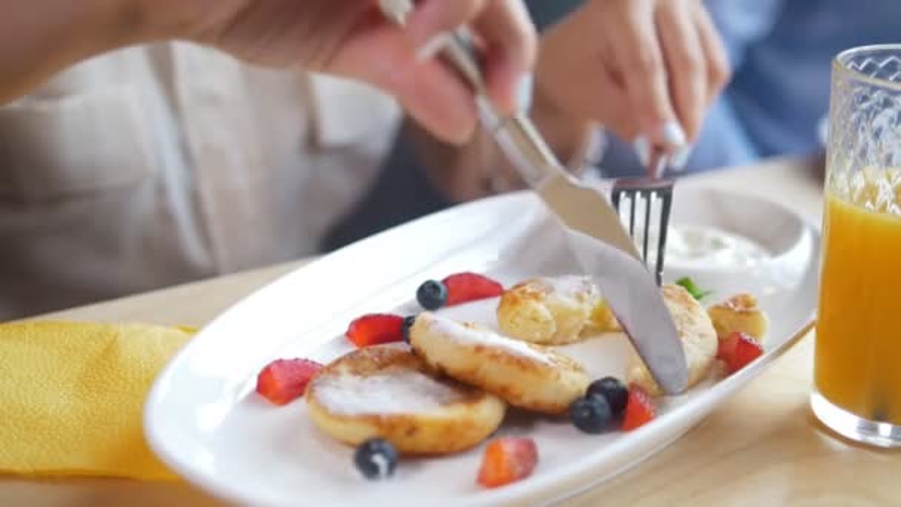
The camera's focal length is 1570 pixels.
**Can you estimate how wide the knife blade actually is in centimetres? Round it.**
2 centimeters

**What width must the gripper clear to close on the metal fork in centimetres? Round it.**
2 centimeters

**Give me the depth of the knife handle at 498,125. In centimetres, please. Round it.**
70 centimeters

**Which is closest to the camera between the metal fork and the red strawberry at 286,380?**
the red strawberry

